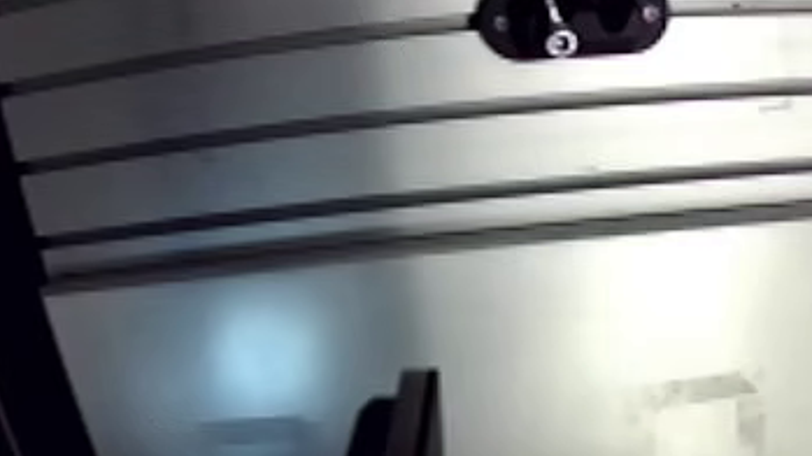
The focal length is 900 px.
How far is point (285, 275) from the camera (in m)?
0.515
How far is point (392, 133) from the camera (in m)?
0.498
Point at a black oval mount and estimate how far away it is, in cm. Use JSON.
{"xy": [592, 15], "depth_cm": 45.2}
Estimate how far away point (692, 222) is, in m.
0.531
